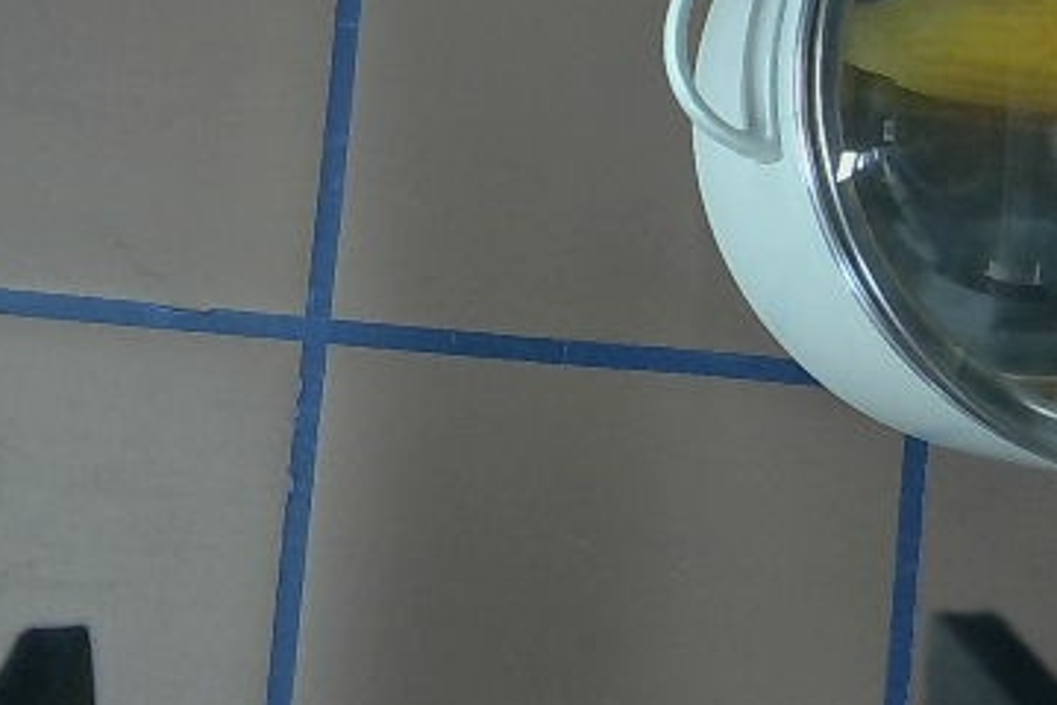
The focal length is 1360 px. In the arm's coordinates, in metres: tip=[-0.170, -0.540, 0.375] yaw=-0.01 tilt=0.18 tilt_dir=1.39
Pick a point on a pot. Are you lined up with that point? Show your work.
Pot: at (1002, 83)
Spot straight below the gripper: (396, 380)
Gap right in the picture ≈ 0.207 m
Gap up in the picture ≈ 0.105 m
Picture right, in the arm's axes = (cos(yaw), sin(yaw)) = (cos(-0.01), sin(-0.01)) = (1.000, -0.010)
Picture up, in the arm's axes = (-sin(yaw), cos(yaw)) = (0.010, 1.000)
Move = gap right × picture right + gap up × picture up = 0.207 × (1.000, -0.010) + 0.105 × (0.010, 1.000) = (0.208, 0.103) m
Target = tip + move = (-0.170, -0.540) + (0.208, 0.103) = (0.038, -0.437) m
Length of the move = √(0.208² + 0.103²) = 0.232 m
Lined up (within 0.02 m)? 0.232 ≥ 0.02, so no
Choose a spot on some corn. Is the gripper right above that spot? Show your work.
Corn: at (1052, 48)
Spot straight below the gripper: (396, 380)
Gap right in the picture ≈ 0.220 m
Gap up in the picture ≈ 0.116 m
Picture right, in the arm's axes = (cos(yaw), sin(yaw)) = (cos(-0.01), sin(-0.01)) = (1.000, -0.010)
Picture up, in the arm's axes = (-sin(yaw), cos(yaw)) = (0.010, 1.000)
Move = gap right × picture right + gap up × picture up = 0.220 × (1.000, -0.010) + 0.116 × (0.010, 1.000) = (0.221, 0.114) m
Target = tip + move = (-0.170, -0.540) + (0.221, 0.114) = (0.051, -0.426) m
Length of the move = √(0.221² + 0.114²) = 0.249 m
Lined up (within 0.02 m)? 0.249 ≥ 0.02, so no
